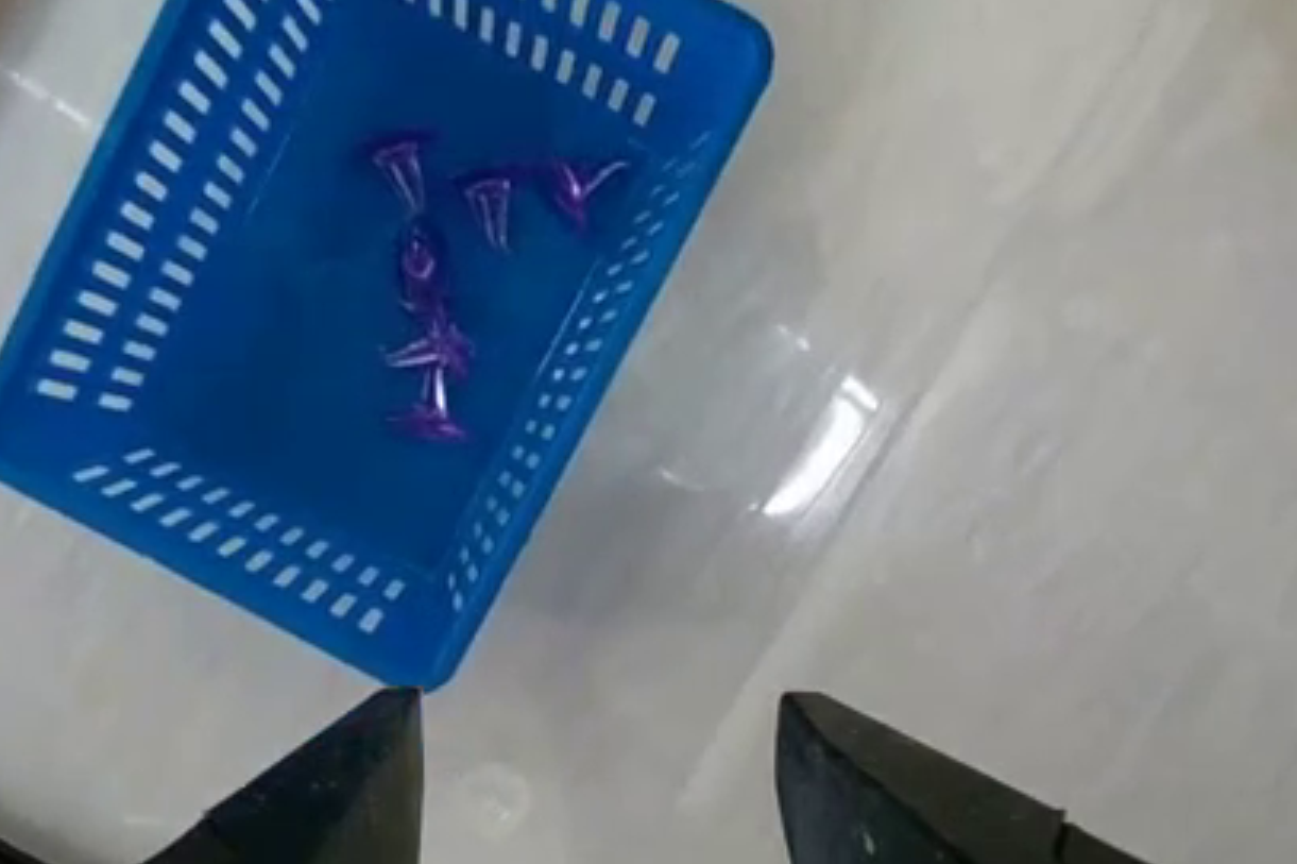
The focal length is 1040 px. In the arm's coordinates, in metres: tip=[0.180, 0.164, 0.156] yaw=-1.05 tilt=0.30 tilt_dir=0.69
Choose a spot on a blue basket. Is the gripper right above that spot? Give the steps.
Blue basket: at (192, 396)
Spot straight below the gripper: (582, 596)
Offset right in the image: about -0.099 m
Offset up in the image: about 0.051 m
Image right, in the arm's axes = (cos(yaw), sin(yaw)) = (cos(-1.05), sin(-1.05)) = (0.498, -0.867)
Image up, in the arm's axes = (-sin(yaw), cos(yaw)) = (0.867, 0.498)
Move = offset right * image right + offset up * image up = -0.099 * (0.498, -0.867) + 0.051 * (0.867, 0.498) = (-0.005, 0.111) m
Target = tip + move = (0.180, 0.164) + (-0.005, 0.111) = (0.175, 0.275) m
Length of the move = sqrt((-0.005)^2 + 0.111^2) = 0.111 m
Lined up (within 0.02 m)? 0.111 >= 0.02, so no
